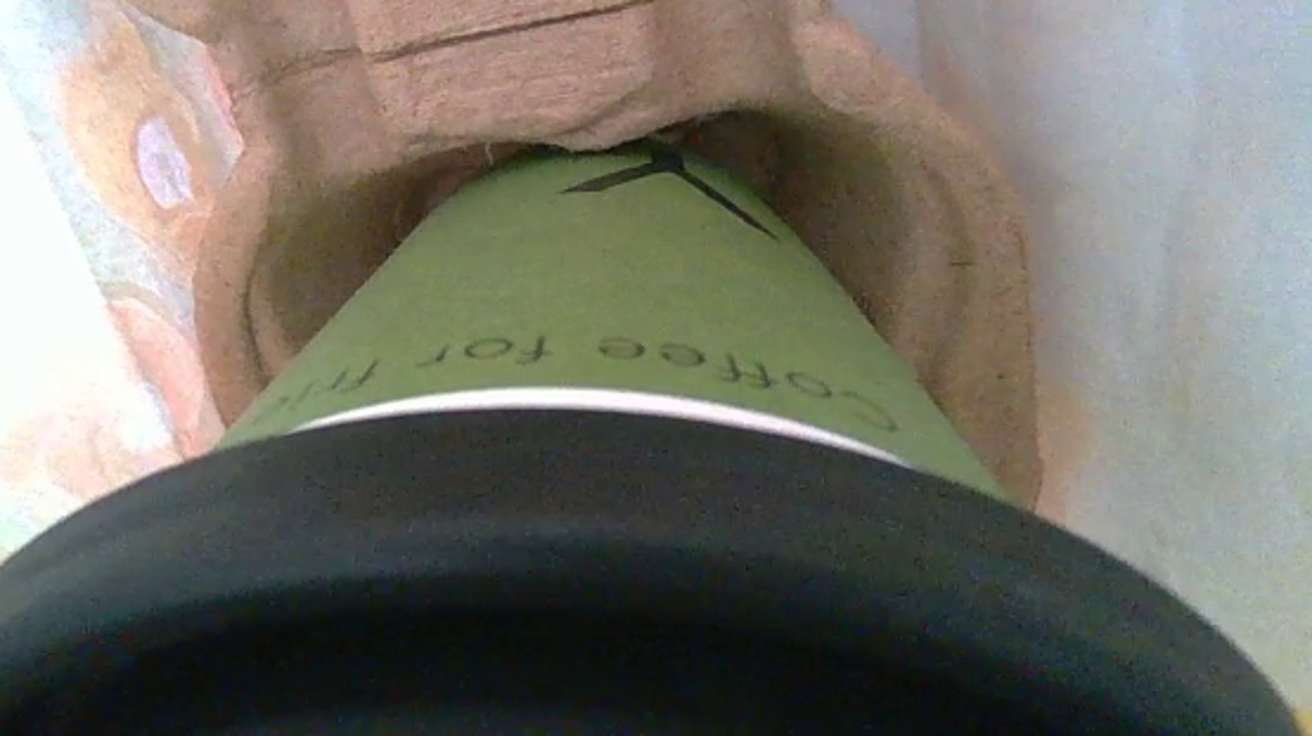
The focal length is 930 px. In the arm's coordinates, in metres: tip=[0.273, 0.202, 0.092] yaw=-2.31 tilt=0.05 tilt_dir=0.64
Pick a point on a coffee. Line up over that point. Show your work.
Coffee: pixel (626, 334)
Where the gripper would land: (577, 327)
Offset right in the image ≈ 0.006 m
Offset up in the image ≈ 0.041 m
Image right, in the arm's axes = (cos(yaw), sin(yaw)) = (cos(-2.31), sin(-2.31)) = (-0.674, -0.739)
Image up, in the arm's axes = (-sin(yaw), cos(yaw)) = (0.739, -0.674)
Move = offset right × image right + offset up × image up = 0.006 × (-0.674, -0.739) + 0.041 × (0.739, -0.674) = (0.026, -0.032) m
Goal = tip + move = (0.273, 0.202) + (0.026, -0.032) = (0.299, 0.170) m
Length of the move = √(0.026² + (-0.032)²) = 0.041 m
Lined up already (within 0.02 m)? 0.041 ≥ 0.02, so no
